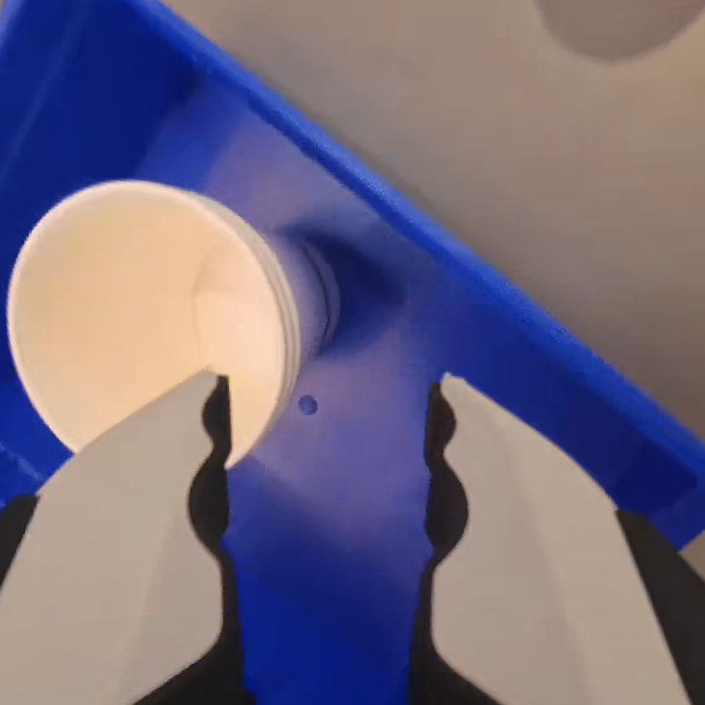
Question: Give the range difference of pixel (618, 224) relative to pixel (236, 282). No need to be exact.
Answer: 9 centimeters

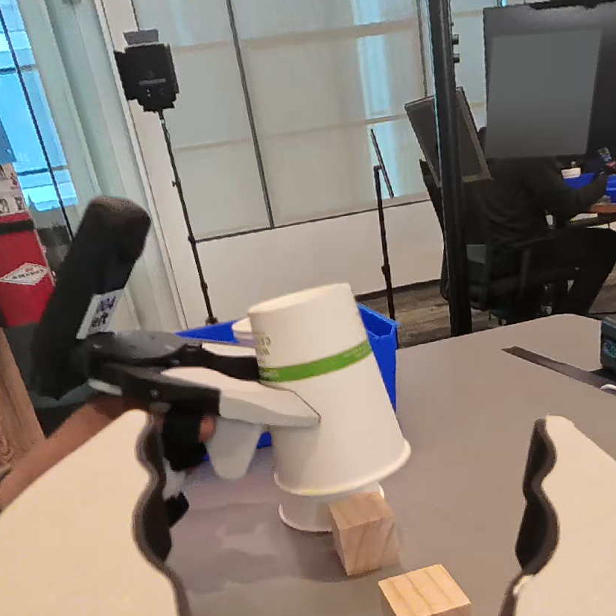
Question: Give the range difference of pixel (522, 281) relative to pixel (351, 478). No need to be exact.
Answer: 229 centimeters

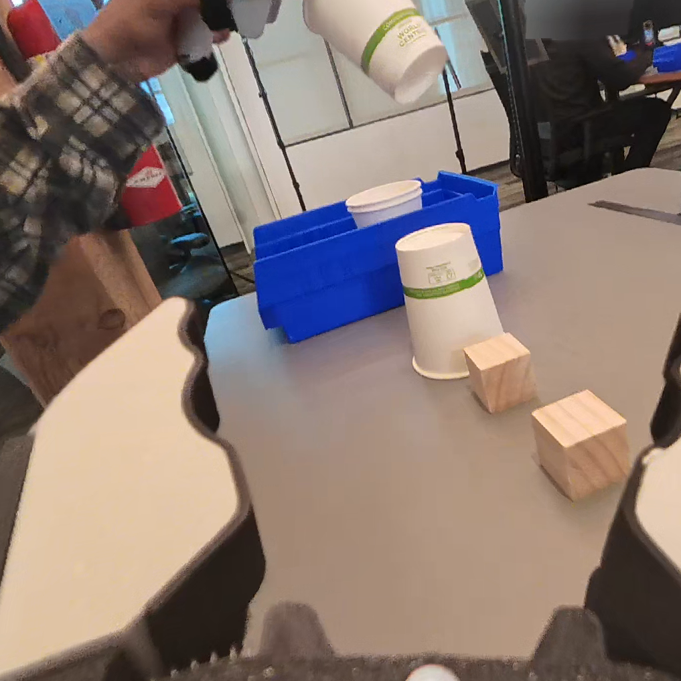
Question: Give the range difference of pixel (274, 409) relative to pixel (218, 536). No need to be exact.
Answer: 42 centimeters

